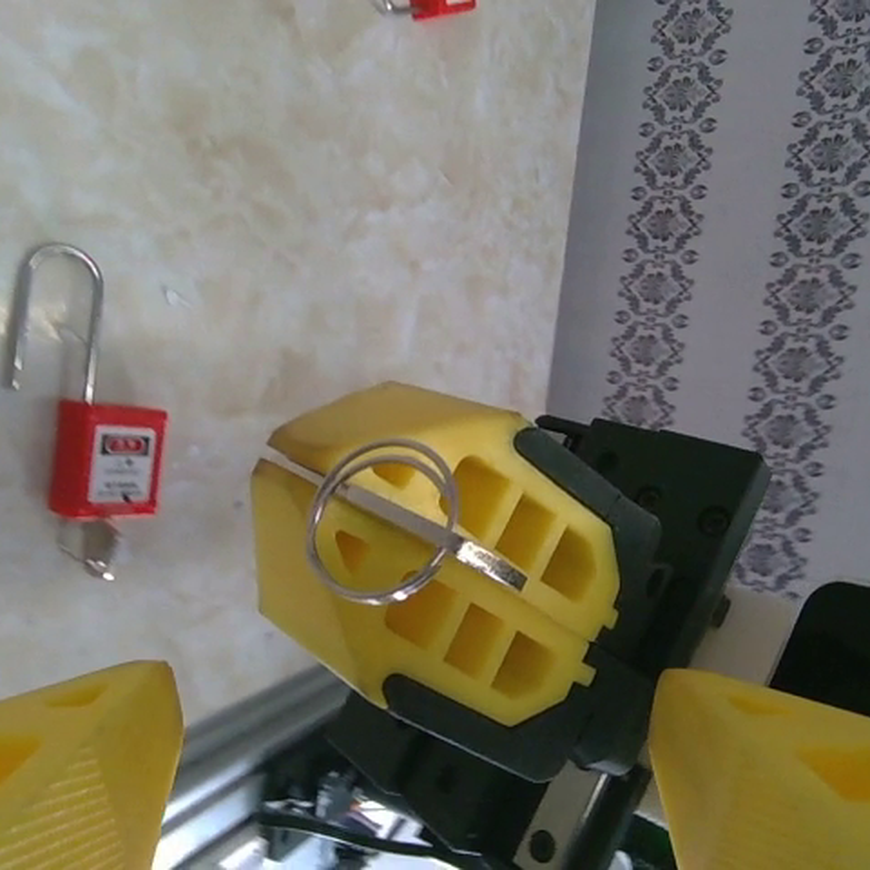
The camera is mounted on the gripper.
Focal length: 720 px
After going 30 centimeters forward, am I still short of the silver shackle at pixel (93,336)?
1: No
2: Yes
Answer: 1: No
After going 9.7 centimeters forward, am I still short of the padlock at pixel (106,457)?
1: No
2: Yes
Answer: 2: Yes
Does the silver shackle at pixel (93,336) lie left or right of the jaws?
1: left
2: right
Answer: 1: left
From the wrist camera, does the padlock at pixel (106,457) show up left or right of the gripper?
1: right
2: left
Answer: 2: left
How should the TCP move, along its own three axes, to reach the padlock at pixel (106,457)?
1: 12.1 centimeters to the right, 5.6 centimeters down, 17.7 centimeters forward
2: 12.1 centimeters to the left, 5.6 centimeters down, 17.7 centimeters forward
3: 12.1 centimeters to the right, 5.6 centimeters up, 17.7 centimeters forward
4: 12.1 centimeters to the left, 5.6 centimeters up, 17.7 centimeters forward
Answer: 2: 12.1 centimeters to the left, 5.6 centimeters down, 17.7 centimeters forward
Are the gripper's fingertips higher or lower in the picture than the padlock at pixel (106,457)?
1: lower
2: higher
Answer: 1: lower
